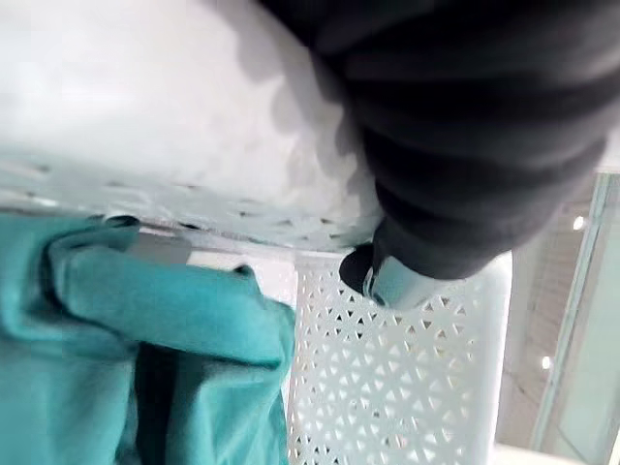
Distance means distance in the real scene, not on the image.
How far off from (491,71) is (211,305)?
0.258ft

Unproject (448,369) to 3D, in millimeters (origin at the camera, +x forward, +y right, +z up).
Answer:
(141, 63, -61)

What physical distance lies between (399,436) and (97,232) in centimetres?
16.2

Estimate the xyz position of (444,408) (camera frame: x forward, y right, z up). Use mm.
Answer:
(141, 61, -80)

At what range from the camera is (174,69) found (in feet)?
0.138

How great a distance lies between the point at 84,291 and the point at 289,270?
0.431 feet

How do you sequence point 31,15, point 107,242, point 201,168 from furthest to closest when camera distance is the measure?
point 107,242, point 201,168, point 31,15

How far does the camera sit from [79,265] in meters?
0.068

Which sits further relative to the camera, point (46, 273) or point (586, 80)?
point (46, 273)

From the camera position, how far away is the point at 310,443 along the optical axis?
0.612 ft

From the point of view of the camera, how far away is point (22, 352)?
0.062 meters

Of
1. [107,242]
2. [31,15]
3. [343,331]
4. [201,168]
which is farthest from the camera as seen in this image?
[343,331]

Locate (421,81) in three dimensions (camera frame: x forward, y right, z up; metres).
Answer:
(0.047, 0.017, 0.026)

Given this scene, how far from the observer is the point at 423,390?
0.146m

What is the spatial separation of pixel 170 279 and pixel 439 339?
0.125m

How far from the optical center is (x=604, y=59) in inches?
1.47

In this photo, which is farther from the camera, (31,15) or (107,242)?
(107,242)

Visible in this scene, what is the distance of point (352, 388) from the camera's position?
171 millimetres

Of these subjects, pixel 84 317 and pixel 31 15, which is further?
pixel 84 317

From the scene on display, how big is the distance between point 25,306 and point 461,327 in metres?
0.154

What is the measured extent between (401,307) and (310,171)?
6.0 cm

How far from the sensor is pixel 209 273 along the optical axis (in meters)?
0.081

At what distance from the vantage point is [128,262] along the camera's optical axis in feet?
0.237
